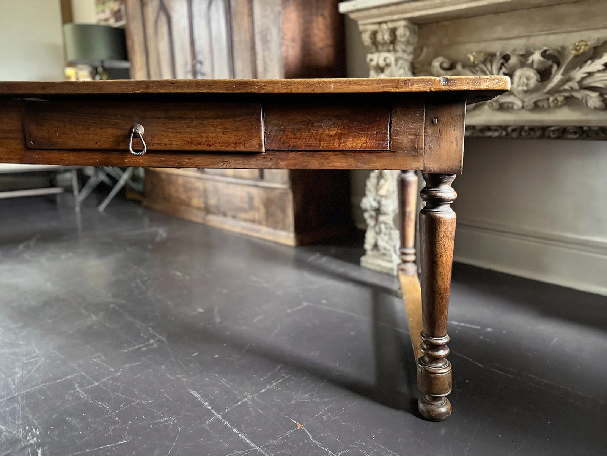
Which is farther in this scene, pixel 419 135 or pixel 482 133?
pixel 482 133

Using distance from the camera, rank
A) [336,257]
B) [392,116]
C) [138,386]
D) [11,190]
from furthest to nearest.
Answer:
[11,190]
[336,257]
[138,386]
[392,116]

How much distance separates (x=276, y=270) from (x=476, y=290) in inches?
35.7

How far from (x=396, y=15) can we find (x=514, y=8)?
440 mm

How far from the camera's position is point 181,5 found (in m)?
3.24

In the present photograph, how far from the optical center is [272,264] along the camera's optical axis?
2473mm

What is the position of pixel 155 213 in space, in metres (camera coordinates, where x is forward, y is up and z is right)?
(3.85, 0.11, -1.15)

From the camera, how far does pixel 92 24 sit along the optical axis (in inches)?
170

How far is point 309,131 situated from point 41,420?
96cm

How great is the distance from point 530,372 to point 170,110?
46.6 inches

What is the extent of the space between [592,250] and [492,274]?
0.40 meters

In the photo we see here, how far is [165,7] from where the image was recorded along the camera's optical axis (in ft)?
11.0

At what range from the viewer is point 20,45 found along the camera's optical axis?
1478 millimetres

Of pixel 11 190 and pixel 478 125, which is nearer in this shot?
pixel 478 125

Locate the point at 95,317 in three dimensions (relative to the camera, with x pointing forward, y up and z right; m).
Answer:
(1.88, -0.34, -0.79)

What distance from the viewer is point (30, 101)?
106cm

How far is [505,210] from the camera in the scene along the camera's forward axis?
7.36 ft

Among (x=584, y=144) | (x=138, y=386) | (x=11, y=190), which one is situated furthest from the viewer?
(x=11, y=190)

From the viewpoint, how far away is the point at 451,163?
1005mm

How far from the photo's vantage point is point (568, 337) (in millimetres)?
1601

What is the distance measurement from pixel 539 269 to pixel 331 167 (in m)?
1.52

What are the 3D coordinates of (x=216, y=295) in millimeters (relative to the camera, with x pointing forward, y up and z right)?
(2070, -282, -364)

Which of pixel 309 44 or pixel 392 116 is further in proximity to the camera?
pixel 309 44
